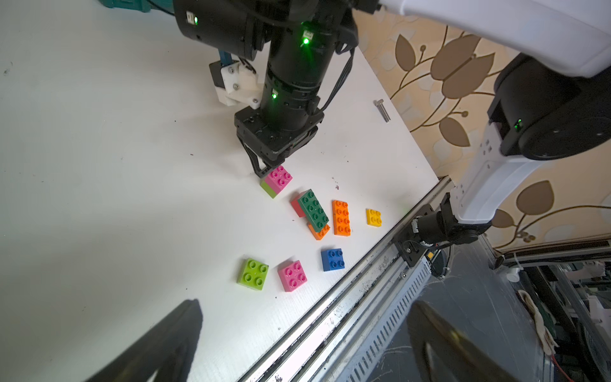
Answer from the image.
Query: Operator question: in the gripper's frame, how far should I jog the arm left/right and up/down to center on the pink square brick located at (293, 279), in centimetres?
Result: left: 1.4 and down: 16.1
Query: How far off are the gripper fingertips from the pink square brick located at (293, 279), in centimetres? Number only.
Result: 22.8
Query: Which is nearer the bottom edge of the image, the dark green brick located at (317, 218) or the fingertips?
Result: the fingertips
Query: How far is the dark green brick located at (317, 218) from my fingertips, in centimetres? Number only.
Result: 26.8
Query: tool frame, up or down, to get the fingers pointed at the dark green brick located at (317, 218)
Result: down
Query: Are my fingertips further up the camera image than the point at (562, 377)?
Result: yes
